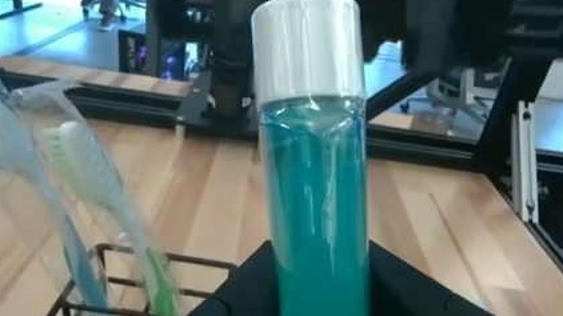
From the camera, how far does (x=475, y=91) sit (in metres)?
2.061

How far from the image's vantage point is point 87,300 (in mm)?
181

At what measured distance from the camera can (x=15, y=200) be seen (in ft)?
0.506

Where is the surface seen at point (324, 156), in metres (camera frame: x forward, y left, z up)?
(0.080, -0.008, 0.000)

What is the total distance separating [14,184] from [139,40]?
232.9 centimetres

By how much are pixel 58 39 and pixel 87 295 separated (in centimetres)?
368.4

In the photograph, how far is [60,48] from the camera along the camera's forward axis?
315.4 centimetres

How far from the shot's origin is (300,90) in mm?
81

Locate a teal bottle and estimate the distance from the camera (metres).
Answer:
(312, 191), 0.080 metres

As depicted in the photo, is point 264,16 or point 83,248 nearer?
point 264,16

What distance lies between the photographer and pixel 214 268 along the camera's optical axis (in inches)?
13.73

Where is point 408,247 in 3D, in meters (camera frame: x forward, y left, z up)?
(0.414, -0.123, -0.087)

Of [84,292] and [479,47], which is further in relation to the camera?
[84,292]

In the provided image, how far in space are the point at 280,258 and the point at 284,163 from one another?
0.060 ft

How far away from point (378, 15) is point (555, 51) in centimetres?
7.1

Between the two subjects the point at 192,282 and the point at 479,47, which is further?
the point at 192,282

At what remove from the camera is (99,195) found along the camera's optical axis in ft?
0.463

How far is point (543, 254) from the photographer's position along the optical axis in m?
0.435
